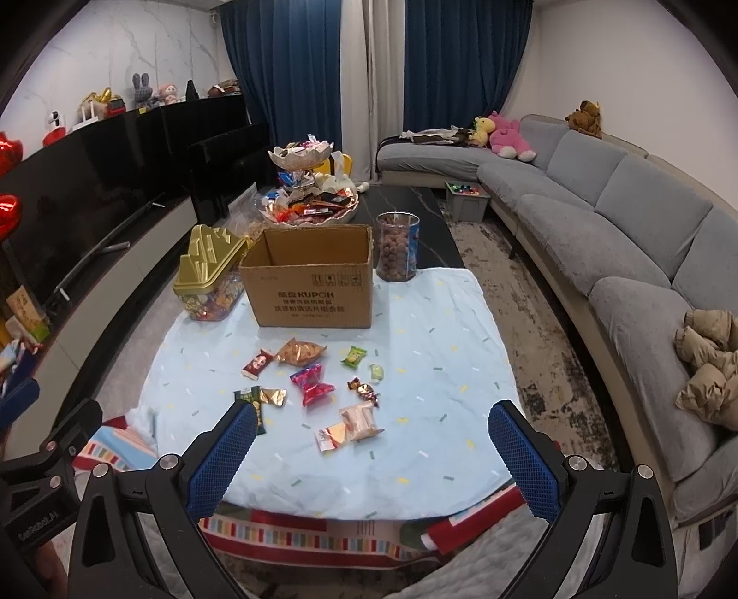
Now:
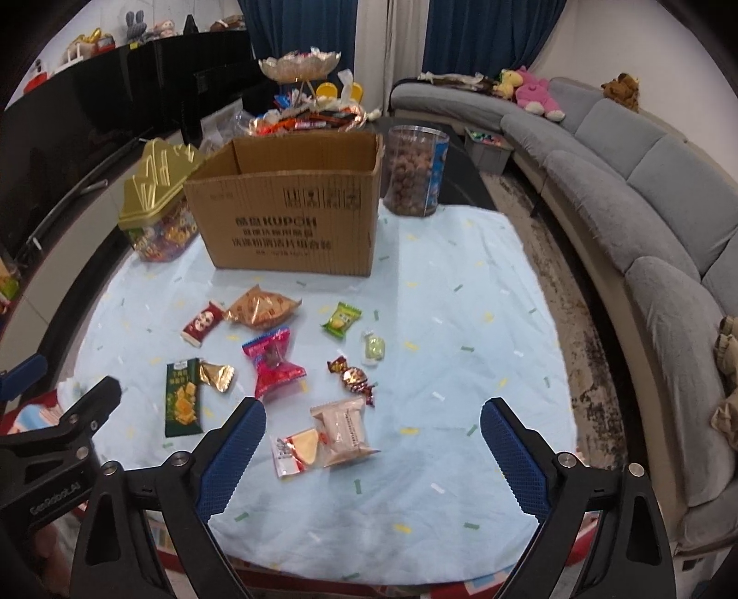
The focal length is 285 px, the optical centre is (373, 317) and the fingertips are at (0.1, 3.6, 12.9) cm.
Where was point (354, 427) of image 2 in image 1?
[367, 417]
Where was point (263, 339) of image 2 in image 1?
[304, 371]
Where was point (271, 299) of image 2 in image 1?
[308, 346]
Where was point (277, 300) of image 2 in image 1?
[311, 346]
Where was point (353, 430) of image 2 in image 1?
[366, 418]
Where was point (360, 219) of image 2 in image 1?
[361, 292]
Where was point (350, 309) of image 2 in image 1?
[359, 350]
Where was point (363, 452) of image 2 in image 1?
[374, 431]
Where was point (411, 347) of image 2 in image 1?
[401, 370]
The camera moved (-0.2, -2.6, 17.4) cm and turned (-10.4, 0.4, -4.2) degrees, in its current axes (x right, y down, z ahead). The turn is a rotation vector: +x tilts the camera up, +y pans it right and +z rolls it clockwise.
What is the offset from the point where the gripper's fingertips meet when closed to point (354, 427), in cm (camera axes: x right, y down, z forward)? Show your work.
In image 1: (367, 417)
Lens distortion: small
With the camera's turn undone = (367, 417) rotated by (10.4, -0.4, 4.2) degrees = (360, 361)
Disparity in y = 361 - 427 = -66 px
Pixels from centre = 361 - 317 = 44 px
Depth = (focal length × move down - pixels from centre × move ahead) / disparity = (285 × (-2.6) - 44 × 17.4) / (-66) = (-741 - 765.6) / (-66) = -1506.6 / (-66) = 22.8 cm
Right of the camera ≈ -1.6 cm
Down from the camera ≈ 9.3 cm
From the fingertips = (right, down, depth) - fingertips = (-1.6, 9.3, 22.8) - (0.1, 3.6, 12.9) = (-1.7, 5.7, 9.9) cm
Between the fingers? no
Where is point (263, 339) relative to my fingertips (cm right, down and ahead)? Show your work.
In image 1: (304, 371)
Lens distortion: too large to triangulate
Depth by eye ≈ 28.6 cm
Right of the camera ≈ -11.6 cm
Down from the camera ≈ 2.4 cm
From the fingertips = (right, down, depth) - fingertips = (-11.6, 2.4, 28.6) - (0.1, 3.6, 12.9) = (-11.7, -1.2, 15.7) cm
Between the fingers? no
